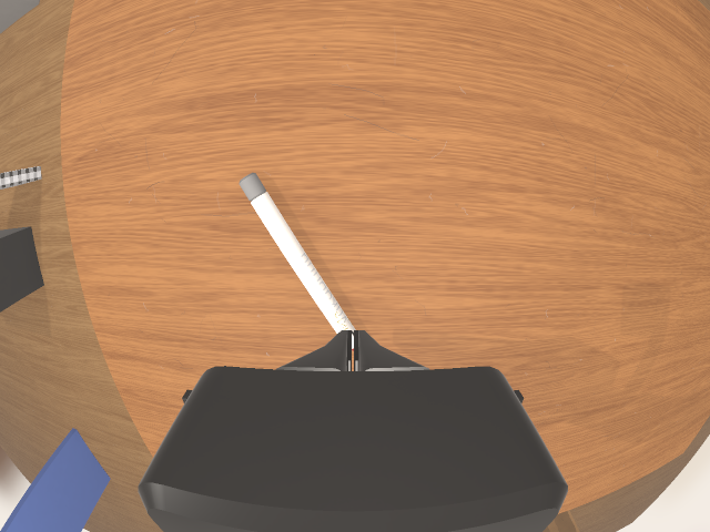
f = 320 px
Q1. Please identify which of the point at 504,204 and the point at 347,4 is nearest the camera. Reply in plain English.
A1. Out of the point at 504,204 and the point at 347,4, closest to the camera is the point at 347,4.

Q2. Please identify which of the point at 597,157 and the point at 30,208 is nearest the camera. Reply in plain English.
A2. Out of the point at 597,157 and the point at 30,208, closest to the camera is the point at 597,157.

Q3. Please identify which of the point at 48,151 and the point at 477,299 is nearest the camera. Reply in plain English.
A3. Out of the point at 48,151 and the point at 477,299, closest to the camera is the point at 477,299.

Q4. What is the depth value of the pen at 295,253 (millimetres)? Reply in plain English.
A4. The image puts the pen at 295,253 at a depth of 154 millimetres.

Q5. Can you tell how far the point at 371,111 is from the camera (millimetres)? Reply in plain English.
A5. The point at 371,111 appears at a camera distance of 140 millimetres.

Q6. Roughly how far is the point at 371,111 from the pen at 295,253 in the actual scene (millimetres)? Reply in plain English.
A6. Between the point at 371,111 and the pen at 295,253, the distance is 78 millimetres.

Q7. how far is it the point at 504,204 to the point at 477,299
Answer in millimetres. Reply in plain English.
A7. Measured in 3D, the distance from the point at 504,204 to the point at 477,299 is 56 millimetres.

